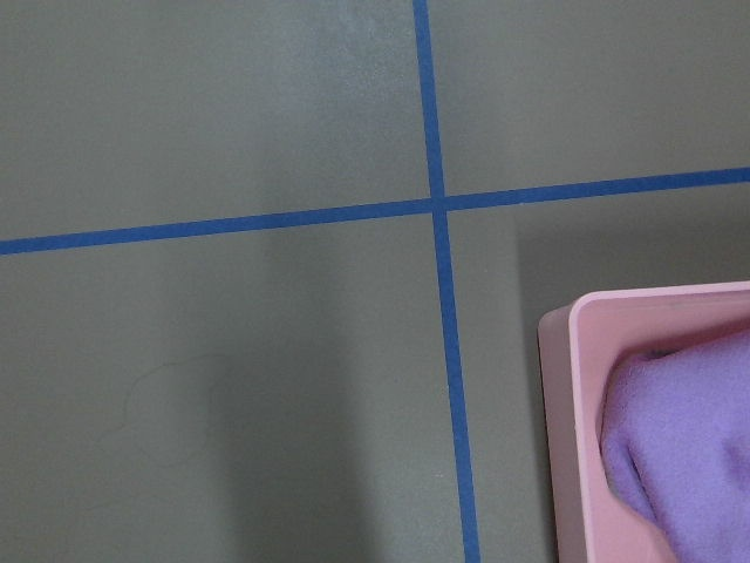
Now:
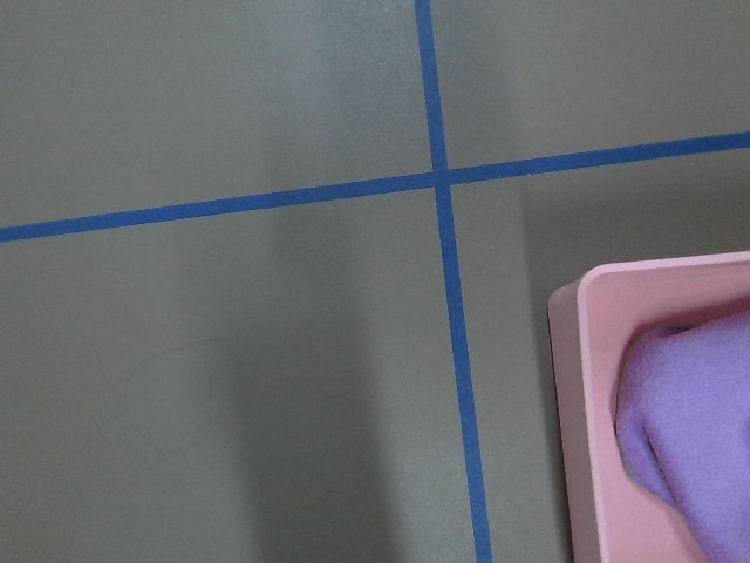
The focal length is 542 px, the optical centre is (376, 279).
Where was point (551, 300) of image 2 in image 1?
[541, 324]
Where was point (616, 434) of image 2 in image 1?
[602, 453]
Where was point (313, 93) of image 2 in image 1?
[317, 119]
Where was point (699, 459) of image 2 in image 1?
[679, 478]
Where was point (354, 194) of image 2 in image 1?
[354, 217]
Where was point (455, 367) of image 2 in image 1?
[448, 386]
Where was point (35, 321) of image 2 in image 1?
[36, 334]
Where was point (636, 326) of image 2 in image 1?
[622, 350]
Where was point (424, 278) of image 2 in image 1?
[420, 300]
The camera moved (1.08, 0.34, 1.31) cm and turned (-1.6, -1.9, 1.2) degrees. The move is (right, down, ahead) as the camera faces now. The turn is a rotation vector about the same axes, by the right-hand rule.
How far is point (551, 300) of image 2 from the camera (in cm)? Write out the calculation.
In image 1: (541, 324)
Lens distortion: small
With the camera's turn undone = (541, 324) rotated by (1.6, 1.9, -1.2) degrees = (561, 306)
Disparity in x = 561 - 551 = 10 px
Pixels from centre = 561 - 376 = 185 px
Depth = (focal length * move right - pixels from centre * move ahead) / disparity = (542 * 1.08 - 185 * 1.31) / 10 = (585.36 - 242.35) / 10 = 343.01 / 10 = 34.3 cm
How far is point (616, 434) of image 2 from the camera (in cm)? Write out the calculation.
In image 1: (602, 453)
Lens distortion: small
With the camera's turn undone = (602, 453) rotated by (1.6, 1.9, -1.2) degrees = (625, 434)
Disparity in x = 625 - 616 = 9 px, too small to triangulate
Estimated depth: about 33.2 cm
